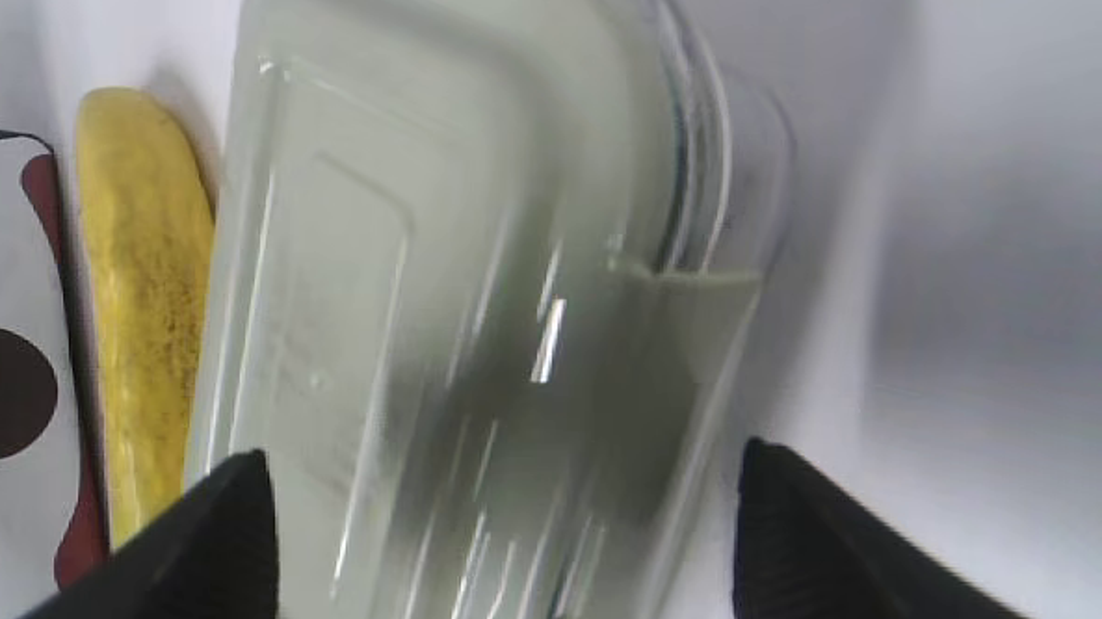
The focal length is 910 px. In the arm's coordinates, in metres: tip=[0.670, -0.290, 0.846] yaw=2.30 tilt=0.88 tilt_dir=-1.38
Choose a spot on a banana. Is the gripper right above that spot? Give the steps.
Banana: pixel (145, 209)
Where the gripper would land: (542, 500)
Offset right in the image: about -0.190 m
Offset up in the image: about 0.056 m
Image right, in the arm's axes = (cos(yaw), sin(yaw)) = (cos(2.30), sin(2.30)) = (-0.666, 0.746)
Image up, in the arm's axes = (-sin(yaw), cos(yaw)) = (-0.746, -0.666)
Move = offset right * image right + offset up * image up = -0.190 * (-0.666, 0.746) + 0.056 * (-0.746, -0.666) = (0.085, -0.179) m
New position = tip + move = (0.670, -0.290) + (0.085, -0.179) = (0.755, -0.469) m
Distance to move = sqrt(0.085^2 + (-0.179)^2) = 0.198 m
Lined up (within 0.02 m)? 0.198 >= 0.02, so no
